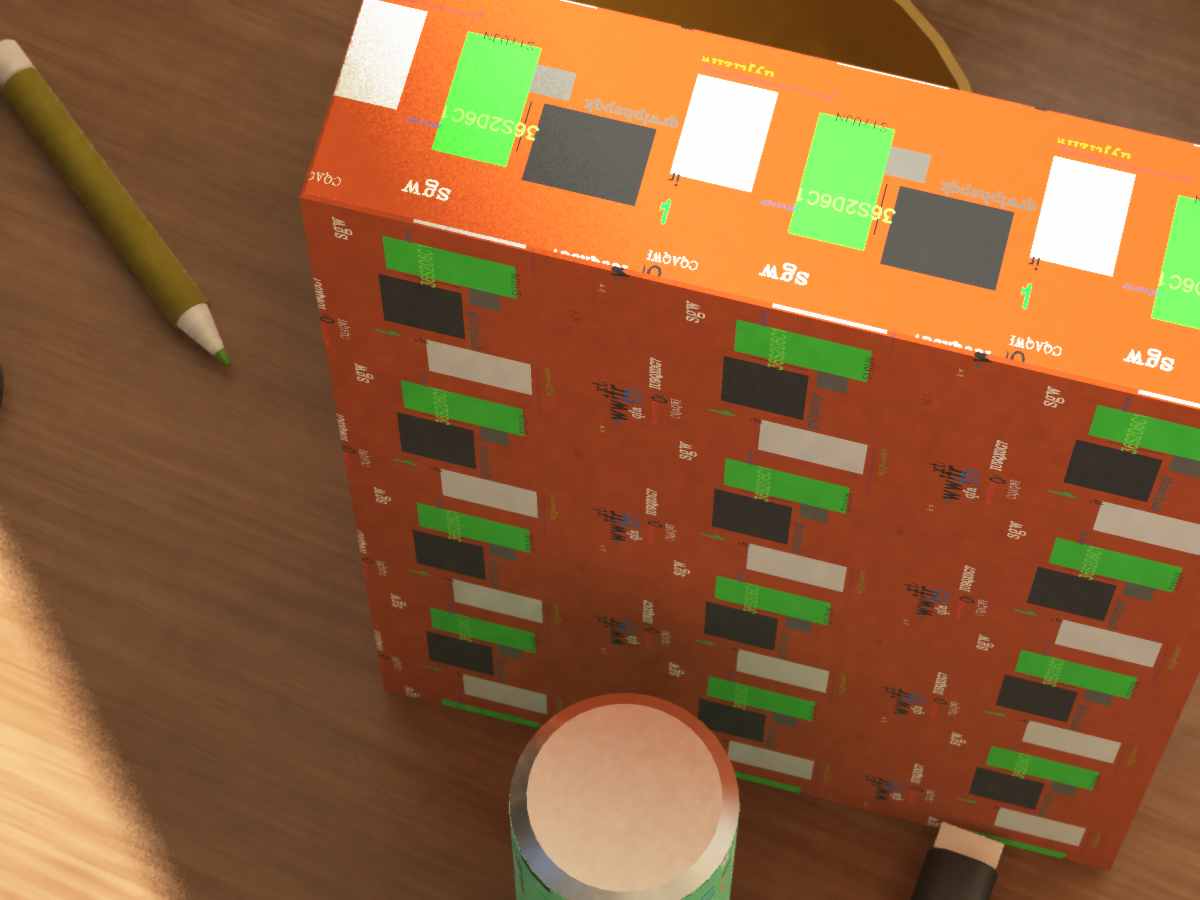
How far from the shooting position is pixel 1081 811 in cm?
95.2

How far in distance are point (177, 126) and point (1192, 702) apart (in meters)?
0.330

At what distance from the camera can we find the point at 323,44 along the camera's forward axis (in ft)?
3.562

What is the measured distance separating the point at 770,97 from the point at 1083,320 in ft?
0.251

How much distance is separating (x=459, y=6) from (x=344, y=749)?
31.1cm

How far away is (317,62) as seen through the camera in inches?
42.66

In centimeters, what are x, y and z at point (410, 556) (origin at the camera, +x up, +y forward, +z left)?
(-2.6, 90.7, 4.6)

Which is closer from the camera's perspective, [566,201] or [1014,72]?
[566,201]

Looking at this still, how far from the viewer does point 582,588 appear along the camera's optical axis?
896 mm

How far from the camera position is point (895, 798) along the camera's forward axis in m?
0.982

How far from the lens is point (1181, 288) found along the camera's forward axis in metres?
0.723

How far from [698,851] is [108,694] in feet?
0.726

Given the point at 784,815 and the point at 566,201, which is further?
the point at 784,815

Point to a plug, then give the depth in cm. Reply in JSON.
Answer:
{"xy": [958, 866], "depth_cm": 97.9}

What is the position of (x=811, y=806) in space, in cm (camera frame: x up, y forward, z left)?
(-9.5, 99.9, -5.6)

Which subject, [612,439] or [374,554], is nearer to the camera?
[612,439]

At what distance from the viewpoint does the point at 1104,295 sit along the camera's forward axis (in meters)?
0.723

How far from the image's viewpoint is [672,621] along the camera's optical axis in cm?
90.1
